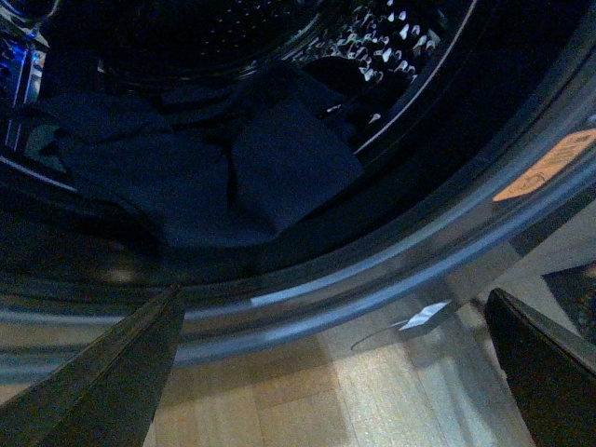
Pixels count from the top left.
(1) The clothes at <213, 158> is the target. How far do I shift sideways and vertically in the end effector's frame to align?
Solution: 0.075 m left, 0.030 m down
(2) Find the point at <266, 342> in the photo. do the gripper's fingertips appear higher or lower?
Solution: higher
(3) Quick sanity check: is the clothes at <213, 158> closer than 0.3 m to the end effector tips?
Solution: yes
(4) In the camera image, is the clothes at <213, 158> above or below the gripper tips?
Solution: above
